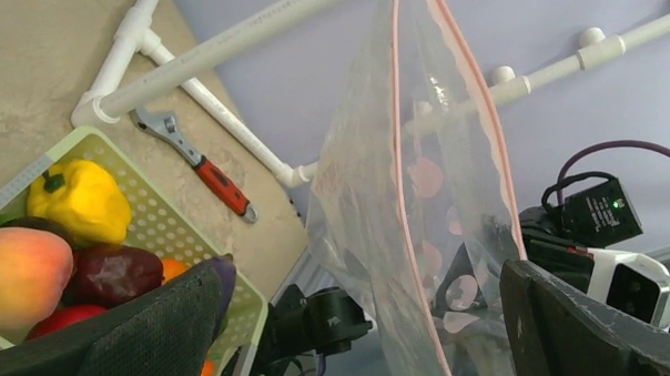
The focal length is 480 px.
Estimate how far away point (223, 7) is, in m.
0.841
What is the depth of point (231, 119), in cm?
78.6
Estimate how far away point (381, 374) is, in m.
0.976
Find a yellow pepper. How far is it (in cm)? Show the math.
Pixel: (75, 195)
Edges: (67, 230), (102, 168)
Size in pixels = sqrt((102 - 67)^2 + (230 - 168)^2) = 71 px
Actual size ≈ 6.6 cm
Distance = focal length * actual size / size in pixels = 480 * 6.6 / 71 = 44.6 cm
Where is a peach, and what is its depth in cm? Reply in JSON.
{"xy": [7, 272], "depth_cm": 31.9}
